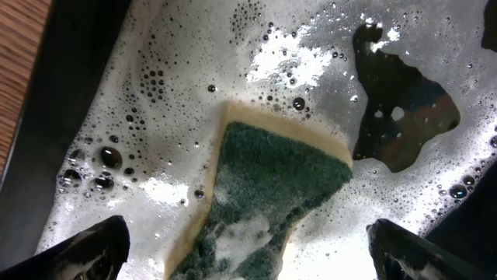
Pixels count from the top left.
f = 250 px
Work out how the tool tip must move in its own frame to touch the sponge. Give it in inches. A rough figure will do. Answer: The fingertips need to go 0 inches to the right, 1 inch up and 0 inches forward.
